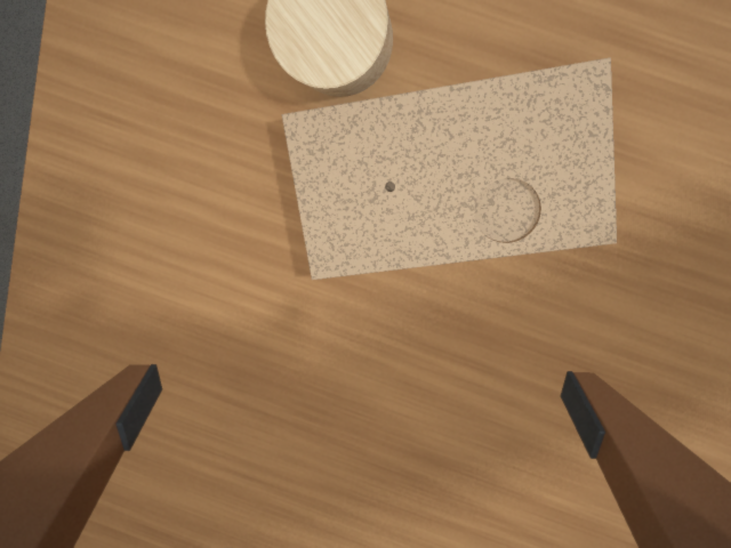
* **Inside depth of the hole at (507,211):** 0.005 metres
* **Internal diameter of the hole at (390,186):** 0.005 metres
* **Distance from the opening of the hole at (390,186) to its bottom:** 0.010 metres
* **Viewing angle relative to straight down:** 16°
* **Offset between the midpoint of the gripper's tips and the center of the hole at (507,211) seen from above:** 0.061 metres
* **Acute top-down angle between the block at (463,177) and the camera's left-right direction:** 9°
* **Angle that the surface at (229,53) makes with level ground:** 0°
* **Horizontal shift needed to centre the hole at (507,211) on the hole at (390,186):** 0.062 metres
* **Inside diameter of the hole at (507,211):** 0.034 metres
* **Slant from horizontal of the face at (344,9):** 0°
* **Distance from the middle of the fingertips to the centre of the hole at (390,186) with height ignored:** 0.034 metres
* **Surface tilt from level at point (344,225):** 0°
